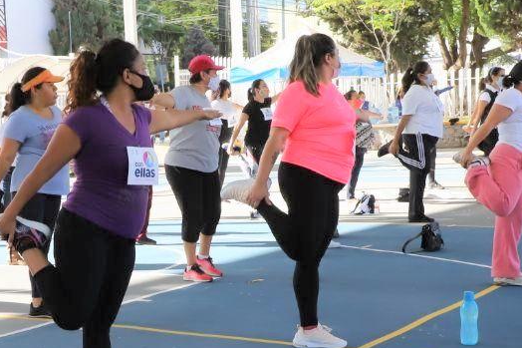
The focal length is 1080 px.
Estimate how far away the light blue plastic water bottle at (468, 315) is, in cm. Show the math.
Endpoints: (469, 290), (469, 345)
Real size ≈ 34.3 cm
Size in the image = 345 − 290 = 55 px
Depth = focal length × real size ÷ size in the image = 1080 × 34.3 ÷ 55 = 673.5 cm
